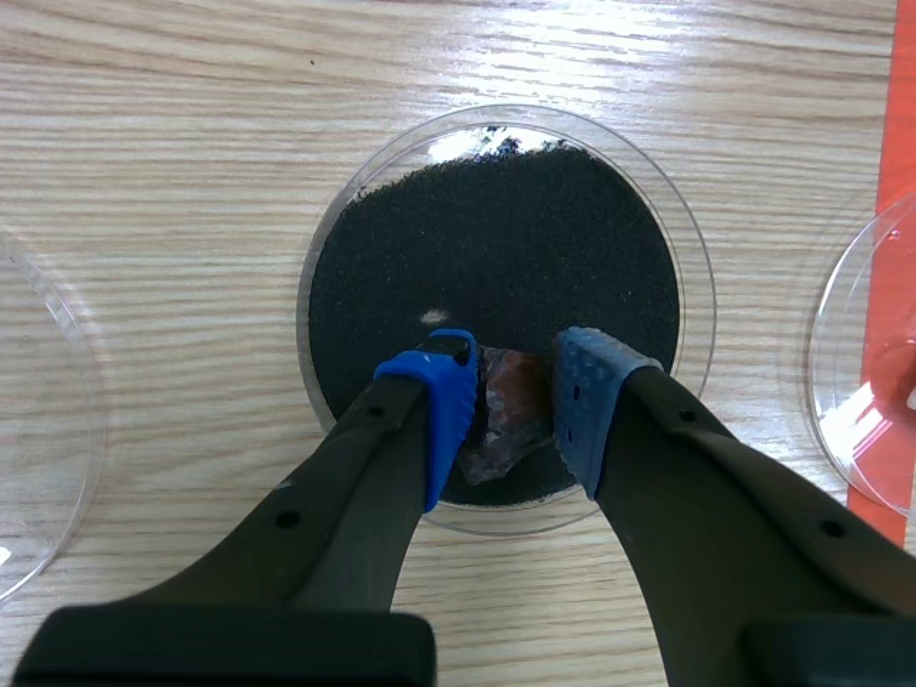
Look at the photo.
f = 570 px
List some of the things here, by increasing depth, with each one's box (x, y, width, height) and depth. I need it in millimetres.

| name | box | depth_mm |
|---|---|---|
| clear petri dish | [0, 232, 106, 371] | 118 |
| clear petri dish | [298, 104, 418, 431] | 127 |
| black sand | [308, 147, 372, 360] | 130 |
| clear petri dish | [807, 193, 109, 324] | 153 |

